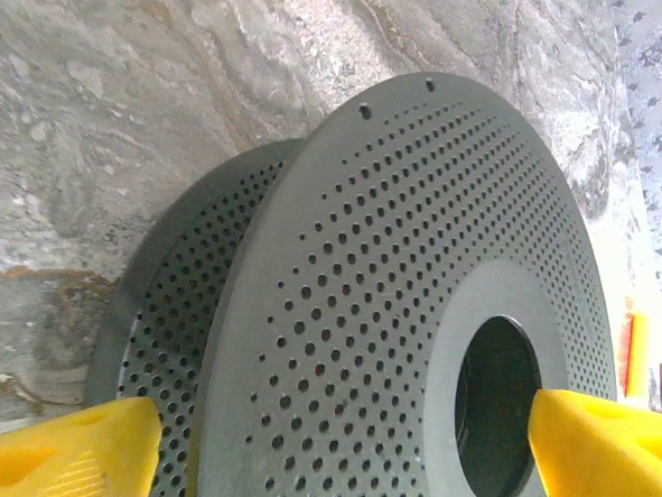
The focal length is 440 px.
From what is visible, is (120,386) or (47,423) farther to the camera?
(120,386)

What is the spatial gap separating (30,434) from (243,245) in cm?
4.9

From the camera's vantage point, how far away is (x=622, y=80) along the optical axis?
0.53m

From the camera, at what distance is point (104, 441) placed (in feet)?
0.24

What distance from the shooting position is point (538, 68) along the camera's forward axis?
1.155ft

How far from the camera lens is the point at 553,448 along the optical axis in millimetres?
83

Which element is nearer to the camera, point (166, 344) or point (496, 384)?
point (166, 344)

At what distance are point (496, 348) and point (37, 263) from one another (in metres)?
0.14

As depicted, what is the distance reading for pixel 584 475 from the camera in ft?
0.24

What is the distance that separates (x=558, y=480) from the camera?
0.08 m

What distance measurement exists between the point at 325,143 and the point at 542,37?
365mm

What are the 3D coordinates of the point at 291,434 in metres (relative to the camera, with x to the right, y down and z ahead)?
(-0.007, 0.032, 0.075)

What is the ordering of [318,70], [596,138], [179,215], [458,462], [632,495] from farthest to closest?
1. [596,138]
2. [318,70]
3. [179,215]
4. [458,462]
5. [632,495]

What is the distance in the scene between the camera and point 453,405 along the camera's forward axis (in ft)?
0.36

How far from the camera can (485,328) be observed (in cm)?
15.0

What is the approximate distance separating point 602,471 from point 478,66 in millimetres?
268

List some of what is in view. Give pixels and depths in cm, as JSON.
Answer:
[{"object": "perforated top flange", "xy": [374, 320], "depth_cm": 9.4}]

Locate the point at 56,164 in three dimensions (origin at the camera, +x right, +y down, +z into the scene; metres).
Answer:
(-0.072, -0.022, 0.116)
